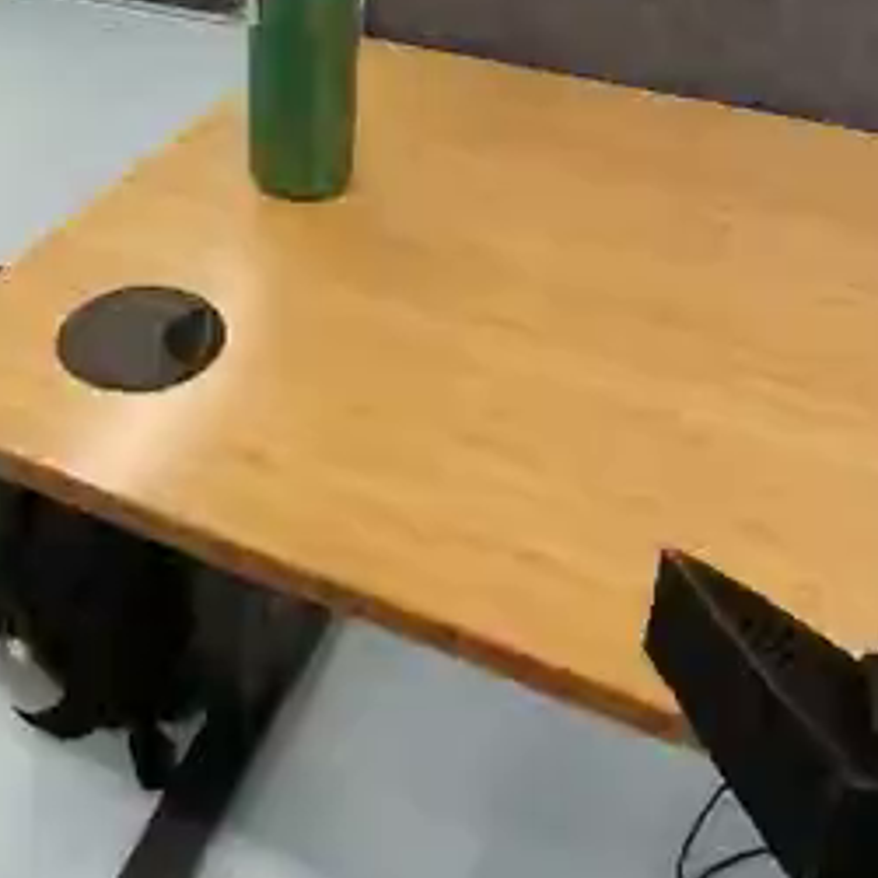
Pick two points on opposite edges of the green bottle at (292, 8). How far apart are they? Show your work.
Physical size: about 6.9 cm
Endpoints: (250, 8), (362, 8)
Size in the image = 362 - 250 = 112 px
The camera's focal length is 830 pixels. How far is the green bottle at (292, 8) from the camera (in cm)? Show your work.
Distance = focal length * physical size / size in the image = 830 * 6.9 / 112 = 51.1 cm
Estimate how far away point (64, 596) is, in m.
0.871
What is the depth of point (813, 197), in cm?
62.3
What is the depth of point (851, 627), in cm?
35.2
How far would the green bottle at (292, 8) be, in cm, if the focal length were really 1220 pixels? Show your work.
Distance = focal length * physical size / size in the image = 1220 * 6.9 / 112 = 75.2 cm
